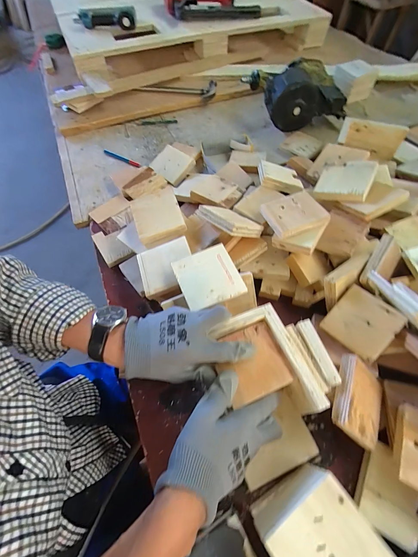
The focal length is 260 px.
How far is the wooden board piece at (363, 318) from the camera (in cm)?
38.2
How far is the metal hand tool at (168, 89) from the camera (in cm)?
83.3
